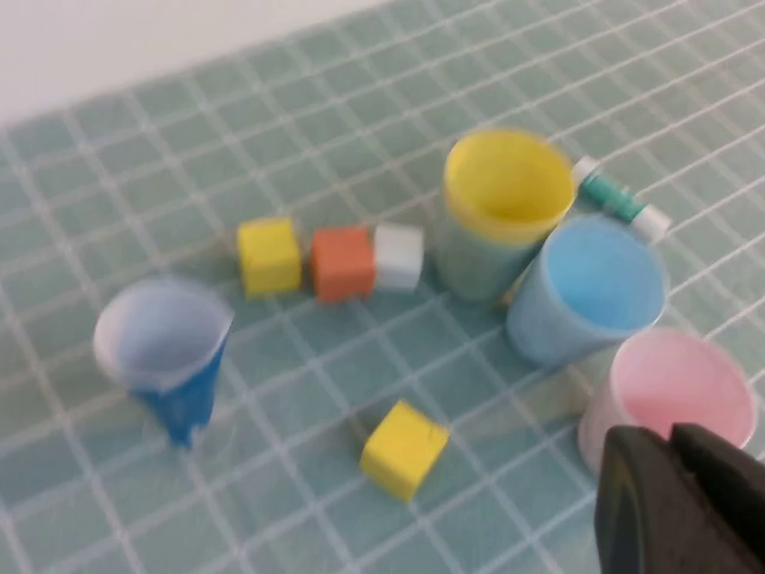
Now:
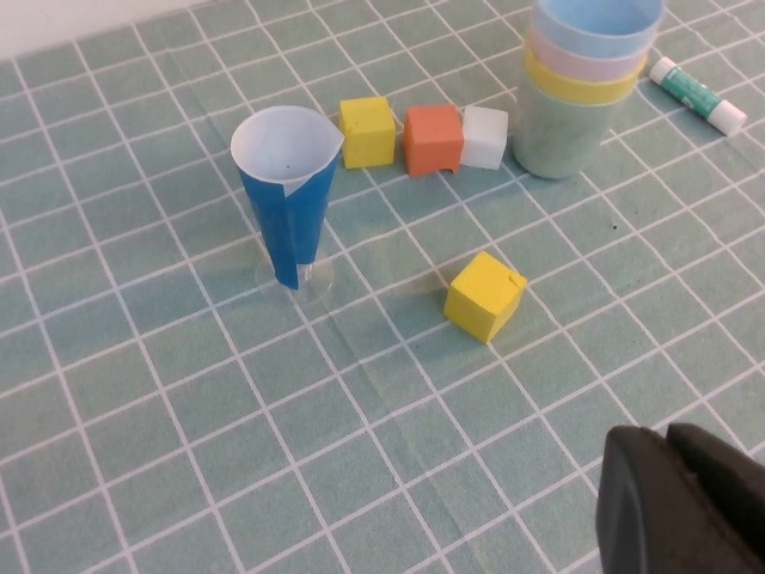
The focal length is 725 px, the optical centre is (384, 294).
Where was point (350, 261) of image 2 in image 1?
[254, 407]
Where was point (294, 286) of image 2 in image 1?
[188, 446]
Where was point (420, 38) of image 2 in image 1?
[329, 137]
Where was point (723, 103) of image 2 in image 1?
[646, 208]
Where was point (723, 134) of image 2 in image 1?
[648, 240]
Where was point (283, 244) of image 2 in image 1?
[170, 415]
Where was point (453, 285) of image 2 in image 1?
[369, 445]
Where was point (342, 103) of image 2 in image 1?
[240, 227]
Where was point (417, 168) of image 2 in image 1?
[326, 296]
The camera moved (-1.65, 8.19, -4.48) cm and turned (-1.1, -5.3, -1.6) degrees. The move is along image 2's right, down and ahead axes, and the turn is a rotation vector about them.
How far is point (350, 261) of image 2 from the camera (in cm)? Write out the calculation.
Same point in image 1: (254, 407)
Lens distortion: small
With the camera's turn undone = (254, 407) rotated by (1.1, 5.3, 1.6) degrees = (320, 389)
Shift in y = 389 - 261 = 128 px
Pixels from centre = 389 - 294 = 95 px
Depth = (focal length · move down - pixels from centre · move ahead) / shift = (725 · 8.19 - 95 · (-4.48)) / 128 = (5937.75 - (-425.6)) / 128 = 6363.35 / 128 = 49.7 cm
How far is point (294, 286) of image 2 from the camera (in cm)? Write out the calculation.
Same point in image 1: (188, 446)
Lens distortion: small
With the camera's turn undone = (188, 446) rotated by (1.1, 5.3, 1.6) degrees = (255, 424)
Shift in y = 424 - 286 = 138 px
Pixels from centre = 424 - 294 = 130 px
Depth = (focal length · move down - pixels from centre · move ahead) / shift = (725 · 8.19 - 130 · (-4.48)) / 138 = (5937.75 - (-582.4)) / 138 = 6520.15 / 138 = 47.2 cm
